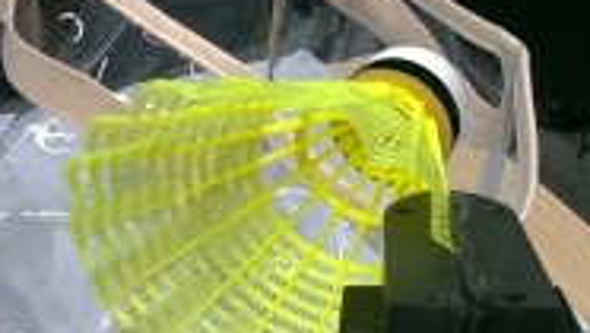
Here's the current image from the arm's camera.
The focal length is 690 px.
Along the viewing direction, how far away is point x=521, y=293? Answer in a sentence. I'd say 7.7 centimeters.
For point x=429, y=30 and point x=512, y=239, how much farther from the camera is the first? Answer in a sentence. Point x=429, y=30 sits 25.1 centimeters further back.
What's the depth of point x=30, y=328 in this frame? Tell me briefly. 39.1 centimeters, roughly.
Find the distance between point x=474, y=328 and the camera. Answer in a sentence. It's roughly 7.7 centimeters from the lens.
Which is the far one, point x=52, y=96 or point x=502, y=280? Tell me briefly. Farther: point x=52, y=96
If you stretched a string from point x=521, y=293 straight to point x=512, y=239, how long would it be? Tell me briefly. ~1.6 centimeters
